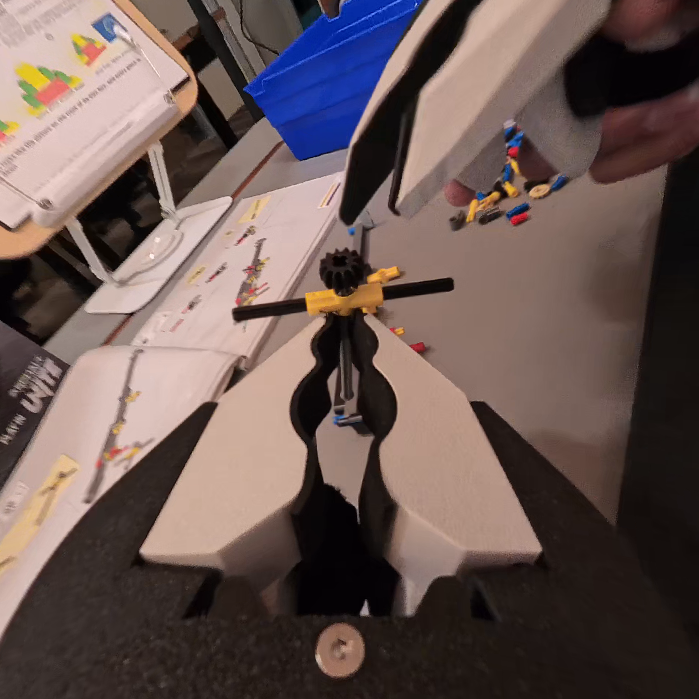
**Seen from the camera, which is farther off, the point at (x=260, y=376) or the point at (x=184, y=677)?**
The point at (x=260, y=376).

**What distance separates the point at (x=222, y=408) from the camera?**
Roughly 3.7 inches.

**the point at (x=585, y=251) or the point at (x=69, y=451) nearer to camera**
The point at (x=585, y=251).

